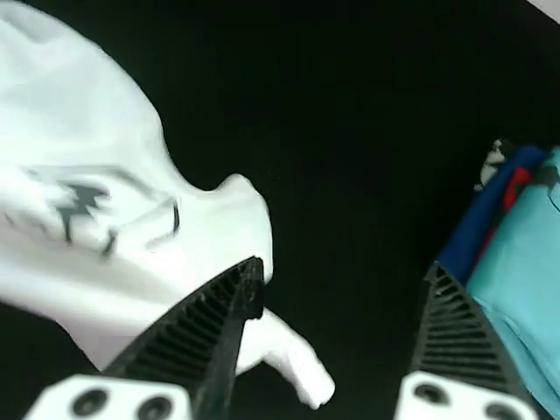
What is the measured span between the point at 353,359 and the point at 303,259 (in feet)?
0.271

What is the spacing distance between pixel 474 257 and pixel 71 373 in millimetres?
291

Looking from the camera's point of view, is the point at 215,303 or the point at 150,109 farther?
the point at 150,109

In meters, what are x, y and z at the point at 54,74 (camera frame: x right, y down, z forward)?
(-0.170, -0.097, 0.284)

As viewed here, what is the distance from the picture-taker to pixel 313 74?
0.333 m

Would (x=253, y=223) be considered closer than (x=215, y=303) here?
No

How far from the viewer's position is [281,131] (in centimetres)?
31.8

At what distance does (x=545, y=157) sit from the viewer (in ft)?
1.059

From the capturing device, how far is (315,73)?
1.092 ft

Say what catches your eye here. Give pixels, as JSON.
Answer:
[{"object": "white shirt", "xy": [97, 201]}]

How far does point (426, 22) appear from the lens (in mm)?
362

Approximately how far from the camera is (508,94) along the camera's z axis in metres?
0.363

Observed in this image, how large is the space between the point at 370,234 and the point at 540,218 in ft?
0.377

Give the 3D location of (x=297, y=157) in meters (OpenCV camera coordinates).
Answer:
(0.004, -0.043, 0.316)

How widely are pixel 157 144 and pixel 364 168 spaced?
0.535ft

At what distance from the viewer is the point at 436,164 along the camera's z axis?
0.336 meters

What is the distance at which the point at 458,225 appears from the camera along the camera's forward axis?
31.6 cm
